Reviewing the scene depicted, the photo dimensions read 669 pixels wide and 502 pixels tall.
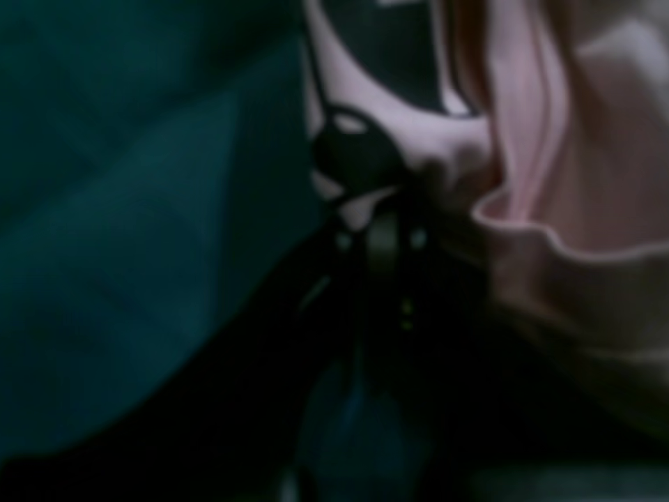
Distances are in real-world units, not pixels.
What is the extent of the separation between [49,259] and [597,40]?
0.176 meters

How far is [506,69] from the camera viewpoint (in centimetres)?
10.5

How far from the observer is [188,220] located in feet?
0.391

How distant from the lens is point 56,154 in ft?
0.379

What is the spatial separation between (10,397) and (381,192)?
130 mm

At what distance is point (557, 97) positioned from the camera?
0.357ft

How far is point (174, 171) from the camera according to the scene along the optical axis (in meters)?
0.117

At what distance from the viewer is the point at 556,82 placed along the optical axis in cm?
10.8

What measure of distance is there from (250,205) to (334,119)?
36 millimetres

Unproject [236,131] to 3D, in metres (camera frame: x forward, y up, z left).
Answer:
(0.115, 0.035, 0.028)

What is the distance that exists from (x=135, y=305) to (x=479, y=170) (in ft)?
0.367

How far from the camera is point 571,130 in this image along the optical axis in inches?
4.38

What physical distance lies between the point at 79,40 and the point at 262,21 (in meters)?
0.050

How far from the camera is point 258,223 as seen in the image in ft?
0.393

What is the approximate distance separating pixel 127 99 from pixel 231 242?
1.91 inches

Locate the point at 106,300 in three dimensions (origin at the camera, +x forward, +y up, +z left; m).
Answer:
(0.122, -0.015, 0.068)

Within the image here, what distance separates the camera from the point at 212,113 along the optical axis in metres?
0.114

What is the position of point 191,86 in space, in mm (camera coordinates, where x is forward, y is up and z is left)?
(113, 47, 40)
